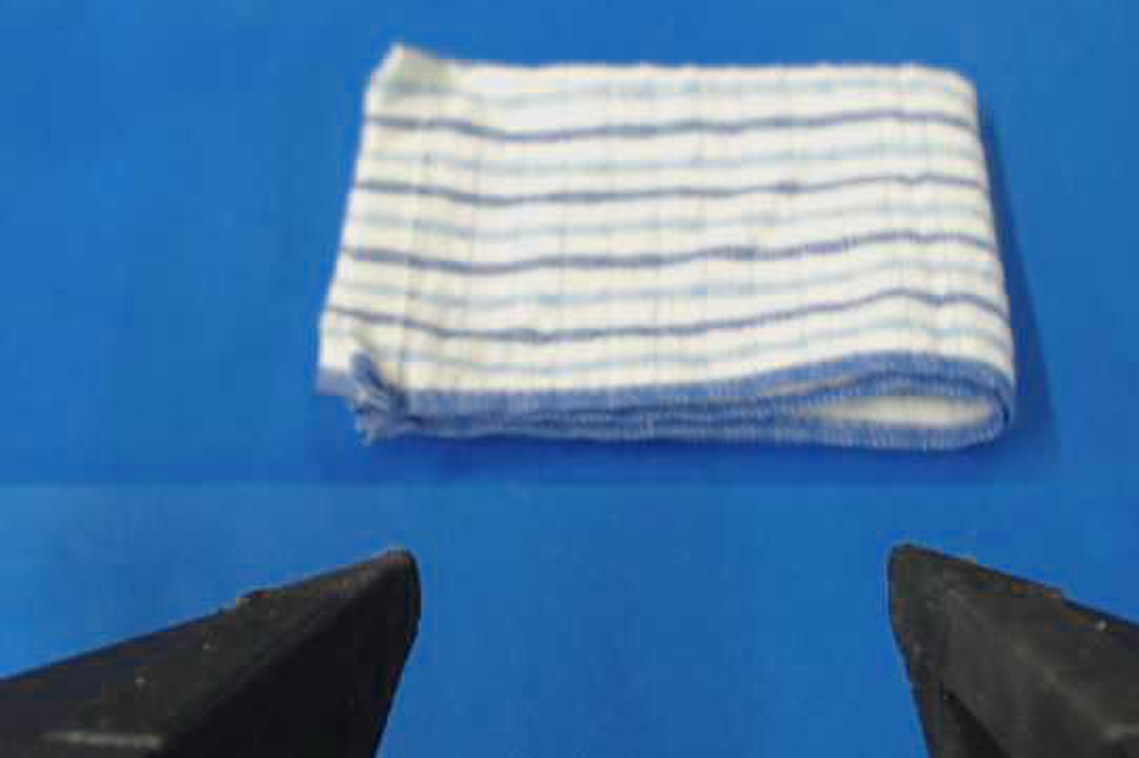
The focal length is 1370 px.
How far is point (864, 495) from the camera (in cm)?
33.2
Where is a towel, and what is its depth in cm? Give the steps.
Pixel: (674, 245)
Endpoints: (339, 243), (1000, 254)
Apparent span = √((1000 - 339)² + (254 - 243)²) = 661 px
Real span ≈ 17.7 cm
Depth = focal length × real span / apparent span = 1370 × 17.7 / 661 = 36.7 cm
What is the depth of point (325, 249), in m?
0.386
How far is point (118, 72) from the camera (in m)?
0.435
